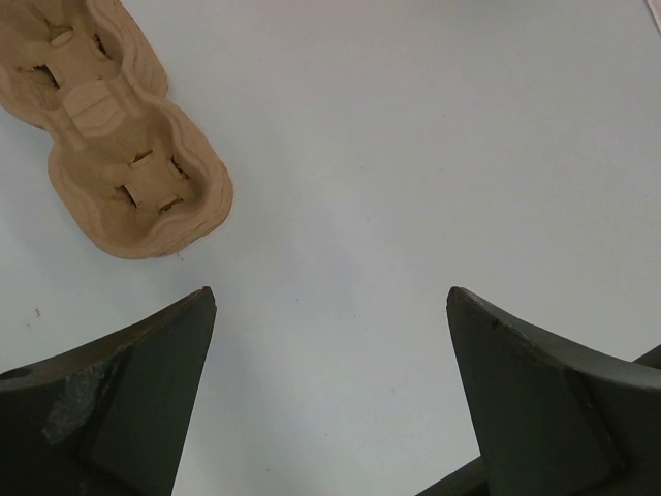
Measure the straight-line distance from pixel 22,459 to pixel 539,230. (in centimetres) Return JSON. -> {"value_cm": 41.8}
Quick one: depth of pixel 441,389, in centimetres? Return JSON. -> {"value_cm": 38.1}
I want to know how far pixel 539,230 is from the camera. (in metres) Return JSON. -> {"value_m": 0.393}
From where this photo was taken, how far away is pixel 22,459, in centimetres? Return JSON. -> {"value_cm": 6.1}
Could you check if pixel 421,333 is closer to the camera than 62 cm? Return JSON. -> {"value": true}
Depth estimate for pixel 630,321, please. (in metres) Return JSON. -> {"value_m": 0.393}
